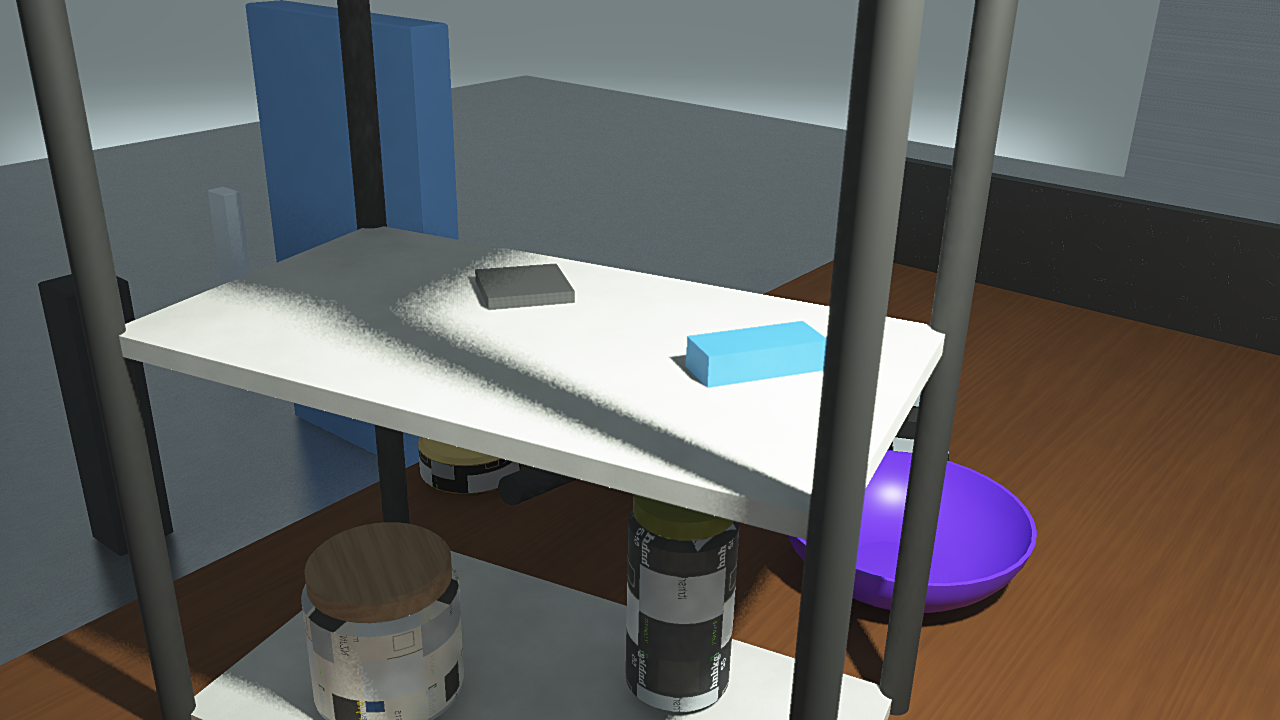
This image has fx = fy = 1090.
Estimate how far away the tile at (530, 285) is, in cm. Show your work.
Real span ≈ 5.0 cm
Opposite edges: (479, 289), (569, 283)
Span in pixels = √((569 − 479)² + (289 − 283)²) = 90 px
Distance from the camera = focal length × real span / span in pixels = 1090 × 5.0 / 90 = 60.6 cm
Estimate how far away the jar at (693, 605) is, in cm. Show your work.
Real span ≈ 6.2 cm
Opposite edges: (627, 601), (733, 608)
Span in pixels = √((733 − 627)² + (608 − 601)²) = 106 px
Distance from the camera = focal length × real span / span in pixels = 1090 × 6.2 / 106 = 63.8 cm
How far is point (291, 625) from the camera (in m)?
0.722
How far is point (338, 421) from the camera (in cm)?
248.3
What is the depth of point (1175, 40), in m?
3.557
